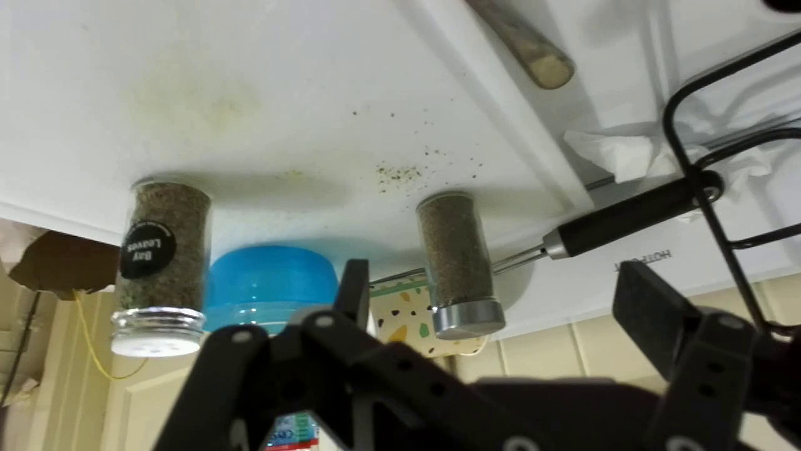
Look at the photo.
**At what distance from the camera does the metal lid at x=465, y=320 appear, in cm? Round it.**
27 centimetres

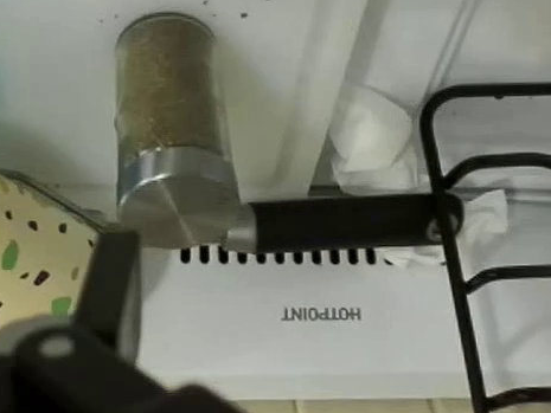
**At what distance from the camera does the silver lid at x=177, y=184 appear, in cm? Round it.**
31 centimetres

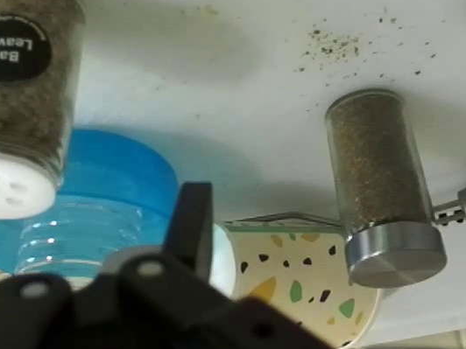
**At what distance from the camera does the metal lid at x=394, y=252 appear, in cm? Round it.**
28 centimetres

